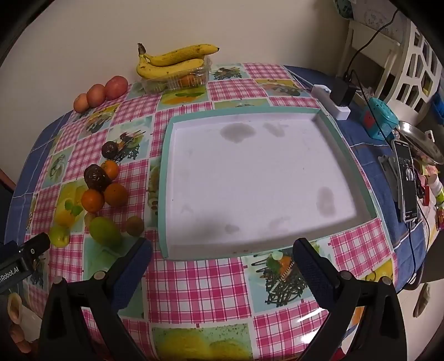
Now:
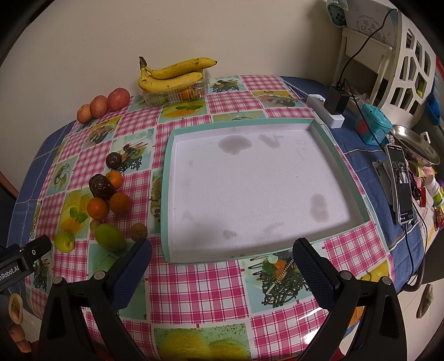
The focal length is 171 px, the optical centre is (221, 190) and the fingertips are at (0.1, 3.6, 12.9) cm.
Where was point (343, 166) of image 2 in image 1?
[350, 159]
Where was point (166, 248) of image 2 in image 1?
[164, 242]
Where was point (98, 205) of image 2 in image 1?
[93, 197]
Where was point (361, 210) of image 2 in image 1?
[368, 205]
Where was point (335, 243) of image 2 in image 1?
[341, 240]
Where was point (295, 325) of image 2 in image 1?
[299, 324]
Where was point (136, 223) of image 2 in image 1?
[132, 216]
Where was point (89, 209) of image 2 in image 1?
[83, 201]
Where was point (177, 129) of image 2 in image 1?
[176, 116]
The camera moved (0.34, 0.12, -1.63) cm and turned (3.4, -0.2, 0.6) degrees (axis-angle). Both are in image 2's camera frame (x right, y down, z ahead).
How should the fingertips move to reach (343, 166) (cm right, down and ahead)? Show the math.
In image 1: (350, 159)
Lens distortion: too large to triangulate
Estimated depth ≈ 23.5 cm
Right of the camera ≈ 20.9 cm
Down from the camera ≈ -4.1 cm
Offset = (right, down, depth) - fingertips = (20.9, -4.1, 23.5) - (0.1, 3.6, 12.9) = (20.8, -7.7, 10.6) cm
Between the fingers? no
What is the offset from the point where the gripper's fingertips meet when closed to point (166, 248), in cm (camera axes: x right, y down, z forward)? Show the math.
In image 1: (164, 242)
Lens distortion: small
Without the rotation = (164, 242) rotated by (-3.4, 0.2, -0.6) degrees = (164, 254)
Disparity in y = 254 - 248 = 6 px, too small to triangulate
Estimated depth ≈ 18.8 cm
Right of the camera ≈ -6.5 cm
Down from the camera ≈ 6.8 cm
Offset = (right, down, depth) - fingertips = (-6.5, 6.8, 18.8) - (0.1, 3.6, 12.9) = (-6.6, 3.2, 5.9) cm
Between the fingers? no
